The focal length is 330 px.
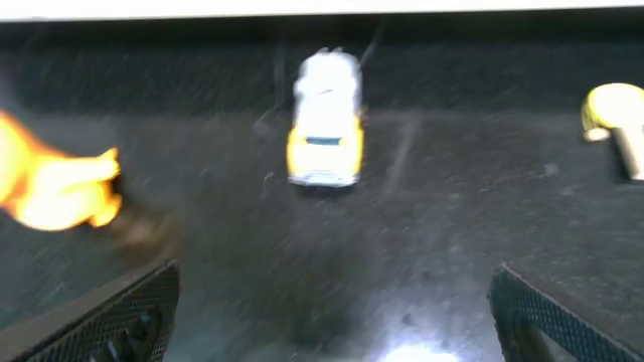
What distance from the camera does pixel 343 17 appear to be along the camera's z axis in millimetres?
398

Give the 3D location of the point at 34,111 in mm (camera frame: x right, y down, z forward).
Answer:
(-311, -79, 359)

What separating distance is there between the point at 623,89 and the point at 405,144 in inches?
8.94

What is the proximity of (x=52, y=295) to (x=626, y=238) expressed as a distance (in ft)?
1.603

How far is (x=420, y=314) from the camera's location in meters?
0.256

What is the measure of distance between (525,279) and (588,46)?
420 mm

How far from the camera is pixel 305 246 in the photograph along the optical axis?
28.3 centimetres

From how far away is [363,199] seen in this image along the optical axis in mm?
299

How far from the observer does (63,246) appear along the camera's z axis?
0.958ft

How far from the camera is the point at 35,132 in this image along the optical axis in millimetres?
347

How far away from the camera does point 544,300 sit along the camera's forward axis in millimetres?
73

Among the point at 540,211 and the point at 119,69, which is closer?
the point at 540,211

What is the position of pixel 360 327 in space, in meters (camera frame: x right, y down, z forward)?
(0.036, 0.114, 0.254)

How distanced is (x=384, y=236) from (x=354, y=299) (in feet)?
0.193

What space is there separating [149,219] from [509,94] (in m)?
0.383

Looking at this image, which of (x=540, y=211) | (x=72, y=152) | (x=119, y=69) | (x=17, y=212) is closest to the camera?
(x=17, y=212)

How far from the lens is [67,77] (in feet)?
1.237

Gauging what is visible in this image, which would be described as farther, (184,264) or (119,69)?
(119,69)

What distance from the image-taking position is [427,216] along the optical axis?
290 millimetres

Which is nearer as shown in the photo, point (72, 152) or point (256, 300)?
point (256, 300)

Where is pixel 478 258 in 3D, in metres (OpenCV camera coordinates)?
(0.137, 0.065, 0.272)

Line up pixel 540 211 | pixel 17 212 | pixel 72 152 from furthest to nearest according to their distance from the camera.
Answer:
pixel 72 152 → pixel 540 211 → pixel 17 212

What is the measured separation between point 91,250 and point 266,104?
0.216 meters
